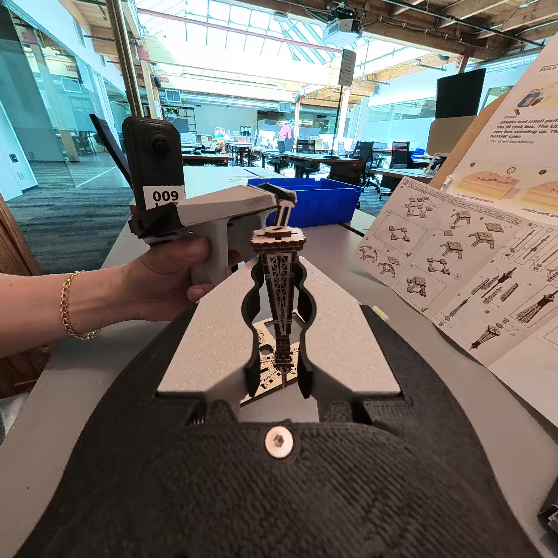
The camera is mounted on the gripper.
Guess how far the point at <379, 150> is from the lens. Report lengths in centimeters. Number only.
495.1
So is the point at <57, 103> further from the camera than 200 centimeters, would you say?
Yes.
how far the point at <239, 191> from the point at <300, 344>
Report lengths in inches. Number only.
3.5
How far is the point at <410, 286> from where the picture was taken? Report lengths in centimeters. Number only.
36.8
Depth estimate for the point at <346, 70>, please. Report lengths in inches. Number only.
116.4
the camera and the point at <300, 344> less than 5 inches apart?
Yes.
